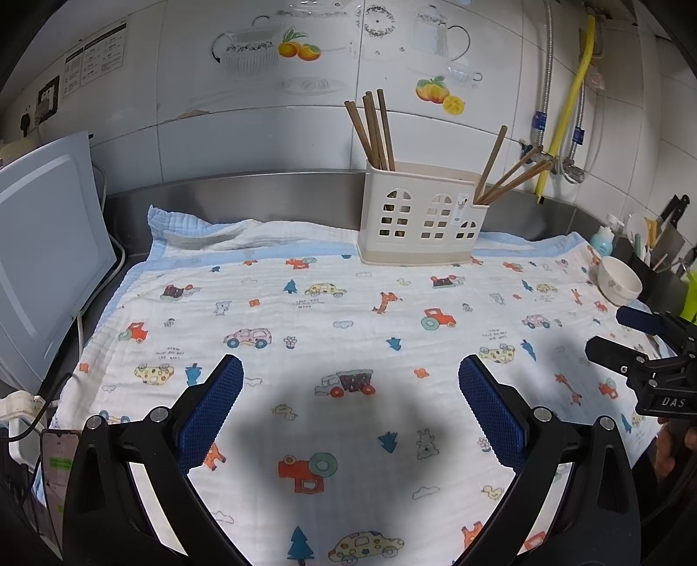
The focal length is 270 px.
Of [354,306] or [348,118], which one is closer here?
[354,306]

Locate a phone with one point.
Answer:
[59, 474]

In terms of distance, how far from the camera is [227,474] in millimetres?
148

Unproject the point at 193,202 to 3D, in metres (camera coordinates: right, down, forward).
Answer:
(-0.259, -0.131, 0.375)

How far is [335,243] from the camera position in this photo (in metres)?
0.426

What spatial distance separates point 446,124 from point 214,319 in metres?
0.474

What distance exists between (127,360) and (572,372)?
0.524m

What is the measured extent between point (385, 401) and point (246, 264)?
0.271 m

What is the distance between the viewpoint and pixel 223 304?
29.9 centimetres

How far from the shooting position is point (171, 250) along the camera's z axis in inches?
15.14

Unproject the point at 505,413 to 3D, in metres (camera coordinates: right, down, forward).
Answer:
(0.049, 0.042, 0.068)

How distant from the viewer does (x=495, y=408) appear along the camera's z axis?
7.4cm

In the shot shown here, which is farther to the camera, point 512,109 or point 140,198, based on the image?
point 512,109

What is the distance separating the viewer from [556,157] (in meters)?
0.443

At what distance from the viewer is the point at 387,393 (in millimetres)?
226

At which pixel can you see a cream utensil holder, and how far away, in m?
(420, 217), 0.355 m

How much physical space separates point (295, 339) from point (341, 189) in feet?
0.834

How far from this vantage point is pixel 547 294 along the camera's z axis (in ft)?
1.214

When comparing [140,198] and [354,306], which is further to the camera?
[140,198]

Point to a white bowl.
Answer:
[618,281]

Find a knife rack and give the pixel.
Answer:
[671, 230]

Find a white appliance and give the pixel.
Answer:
[47,257]

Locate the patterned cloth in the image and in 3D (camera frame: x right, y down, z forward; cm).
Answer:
[348,327], at (-0.2, 4.9, 29.0)
